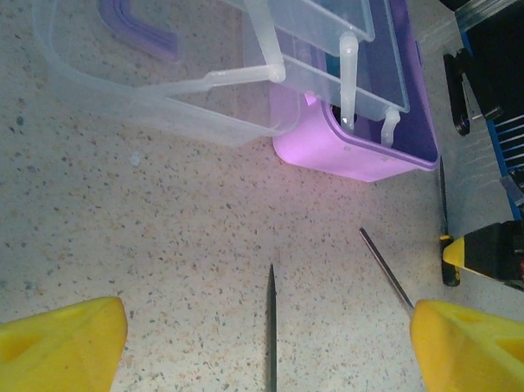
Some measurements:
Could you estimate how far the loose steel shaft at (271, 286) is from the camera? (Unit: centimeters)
25.0 centimeters

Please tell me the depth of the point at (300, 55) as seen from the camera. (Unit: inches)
7.4 inches

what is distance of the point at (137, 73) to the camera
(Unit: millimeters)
233 millimeters

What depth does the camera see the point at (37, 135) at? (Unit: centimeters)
18.7 centimeters

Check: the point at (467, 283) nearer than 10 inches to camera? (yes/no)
no

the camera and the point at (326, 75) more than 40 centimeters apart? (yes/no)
no

